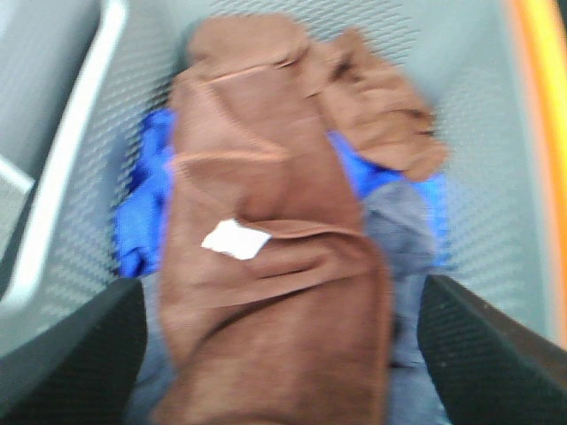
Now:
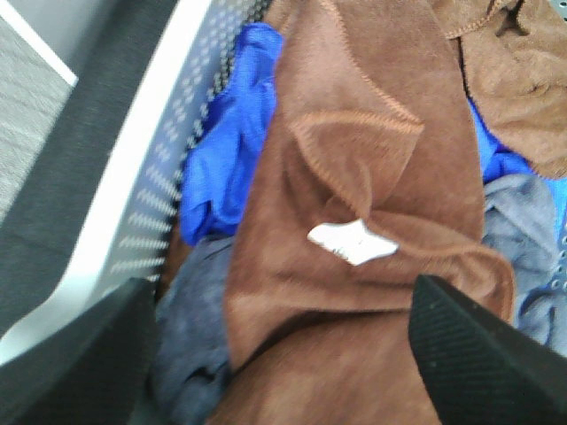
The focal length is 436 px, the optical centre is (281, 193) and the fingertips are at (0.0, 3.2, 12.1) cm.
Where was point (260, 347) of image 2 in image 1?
[195, 348]
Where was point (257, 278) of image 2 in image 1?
[180, 291]
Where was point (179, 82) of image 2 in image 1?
[83, 149]
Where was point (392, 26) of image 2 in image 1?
[261, 94]
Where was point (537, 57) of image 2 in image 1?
[377, 94]
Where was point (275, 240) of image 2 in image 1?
[190, 259]
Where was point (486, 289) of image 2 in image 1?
[362, 264]
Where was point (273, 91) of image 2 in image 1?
[174, 152]
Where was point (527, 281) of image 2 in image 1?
[416, 262]
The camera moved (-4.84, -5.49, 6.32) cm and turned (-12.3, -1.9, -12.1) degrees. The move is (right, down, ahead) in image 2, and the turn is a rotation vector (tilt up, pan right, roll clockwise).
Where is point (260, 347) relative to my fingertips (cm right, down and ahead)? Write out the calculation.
Match in image 1: (195, 348)
Lens distortion: small
Without the rotation = (195, 348) rotated by (12.3, 1.9, 12.1) degrees = (194, 230)
Disparity in y = 230 - 347 = -117 px
Pixels from centre = 230 - 193 = 37 px
Depth = (focal length × move down - pixels from centre × move ahead) / disparity = (436 × (-5.49) - 37 × 6.32) / (-117) = (-2393.64 - 233.84) / (-117) = -2627.48 / (-117) = 22.5 cm
Right of the camera = (x - centre x) × depth / focal length = (260 - 281) × 22.5 / 436 = -1.1 cm
Down from the camera = (y - centre y) × depth / focal length = (347 - 193) × 22.5 / 436 = 7.9 cm
Offset = (right, down, depth) - fingertips = (-1.1, 7.9, 22.5) - (0.0, 3.2, 12.1) = (-1.1, 4.7, 10.4) cm
Between the fingers? no
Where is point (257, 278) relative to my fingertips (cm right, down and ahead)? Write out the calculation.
Match in image 1: (180, 291)
Lens distortion: small
Without the rotation = (180, 291) rotated by (12.3, 1.9, 12.1) degrees = (189, 175)
Disparity in y = 175 - 278 = -103 px
Pixels from centre = 175 - 193 = -18 px
Depth = (focal length × move down - pixels from centre × move ahead) / disparity = (436 × (-5.49) - (-18) × 6.32) / (-103) = (-2393.64 - (-113.76)) / (-103) = -2279.88 / (-103) = 22.1 cm
Right of the camera = (x - centre x) × depth / focal length = (257 - 281) × 22.1 / 436 = -1.2 cm
Down from the camera = (y - centre y) × depth / focal length = (278 - 193) × 22.1 / 436 = 4.3 cm
Offset = (right, down, depth) - fingertips = (-1.2, 4.3, 22.1) - (0.0, 3.2, 12.1) = (-1.2, 1.1, 10.0) cm
Between the fingers? no
